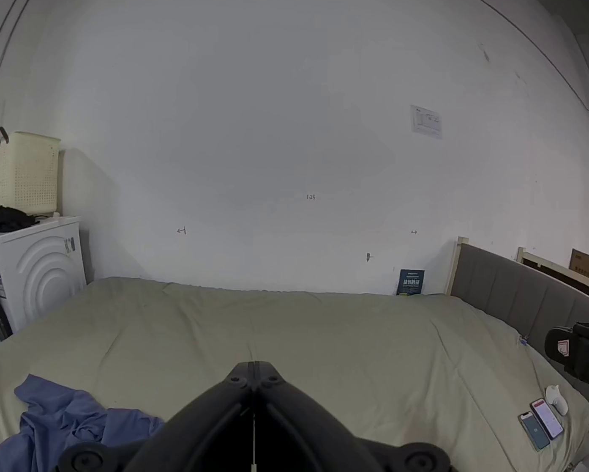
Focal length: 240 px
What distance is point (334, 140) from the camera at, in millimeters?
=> The camera is 1156 mm from point (334, 140).
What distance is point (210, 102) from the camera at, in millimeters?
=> The camera is 1052 mm from point (210, 102).
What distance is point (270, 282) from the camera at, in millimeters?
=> The camera is 1224 mm from point (270, 282).
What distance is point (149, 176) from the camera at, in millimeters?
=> The camera is 1070 mm from point (149, 176).
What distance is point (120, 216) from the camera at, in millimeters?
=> The camera is 1081 mm from point (120, 216).
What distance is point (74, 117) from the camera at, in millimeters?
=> The camera is 936 mm from point (74, 117).
